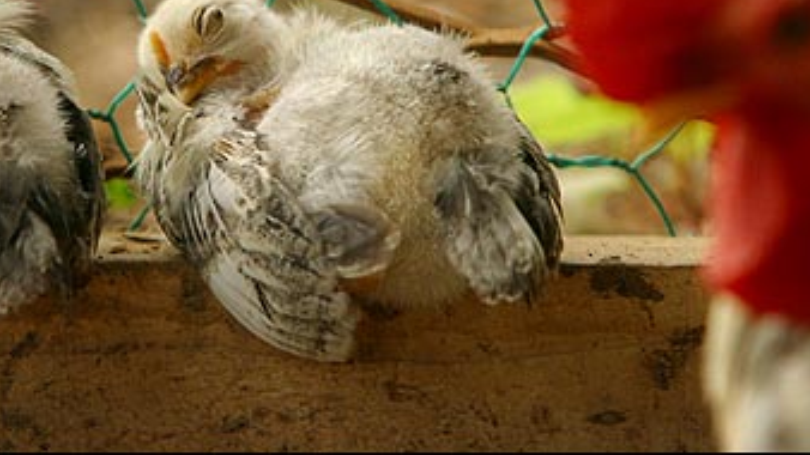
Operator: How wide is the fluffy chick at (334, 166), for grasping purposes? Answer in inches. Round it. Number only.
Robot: 3
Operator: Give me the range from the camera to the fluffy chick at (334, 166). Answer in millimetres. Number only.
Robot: 583
